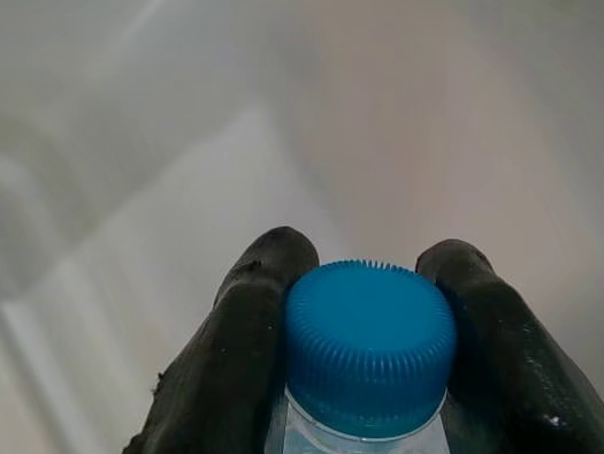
The segment joining the blue cap at pixel (369, 345) and the spot at (280, 242) has a length of 3.0cm.
From the lens, the blue cap at pixel (369, 345) is about 6.6cm away.
The spot at (380, 337) and the spot at (75, 244) are 21.3cm apart.
